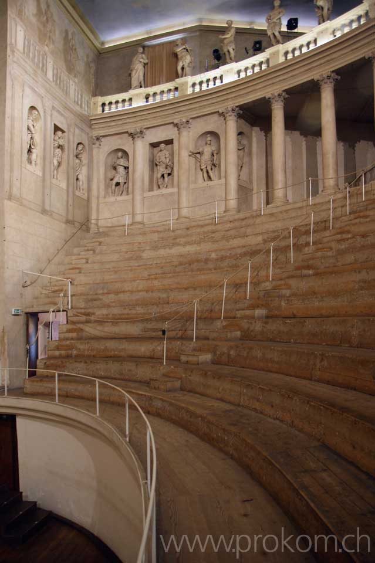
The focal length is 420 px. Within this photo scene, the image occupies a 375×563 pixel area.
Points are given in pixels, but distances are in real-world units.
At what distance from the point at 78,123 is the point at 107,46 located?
596 centimetres

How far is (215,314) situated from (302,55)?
12.1m

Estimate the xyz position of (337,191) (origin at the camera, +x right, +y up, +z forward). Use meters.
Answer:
(5.31, 3.20, 15.02)

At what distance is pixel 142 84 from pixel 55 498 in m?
18.8

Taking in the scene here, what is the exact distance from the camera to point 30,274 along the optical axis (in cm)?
1452

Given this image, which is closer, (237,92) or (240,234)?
(240,234)

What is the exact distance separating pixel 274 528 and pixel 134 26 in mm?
24217

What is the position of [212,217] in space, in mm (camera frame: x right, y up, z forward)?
(1062, 2769, 18219)

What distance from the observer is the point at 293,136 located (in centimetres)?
2012

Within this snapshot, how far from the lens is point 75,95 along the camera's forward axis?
19.3 metres

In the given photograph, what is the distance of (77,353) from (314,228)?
6998 millimetres

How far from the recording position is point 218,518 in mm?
3525

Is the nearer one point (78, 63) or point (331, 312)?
point (331, 312)

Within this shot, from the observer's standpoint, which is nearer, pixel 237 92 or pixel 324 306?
pixel 324 306

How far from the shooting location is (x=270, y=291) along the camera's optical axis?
845cm

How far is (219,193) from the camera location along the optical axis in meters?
18.9

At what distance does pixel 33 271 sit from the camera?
14898 millimetres

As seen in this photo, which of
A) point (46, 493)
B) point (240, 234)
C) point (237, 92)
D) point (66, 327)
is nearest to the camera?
point (46, 493)

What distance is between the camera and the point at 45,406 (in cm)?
817

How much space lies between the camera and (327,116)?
16.1m

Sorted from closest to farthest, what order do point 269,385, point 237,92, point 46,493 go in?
point 269,385, point 46,493, point 237,92

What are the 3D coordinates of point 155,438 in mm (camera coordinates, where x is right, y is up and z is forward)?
(-415, -2025, 5434)

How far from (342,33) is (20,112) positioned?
1234cm
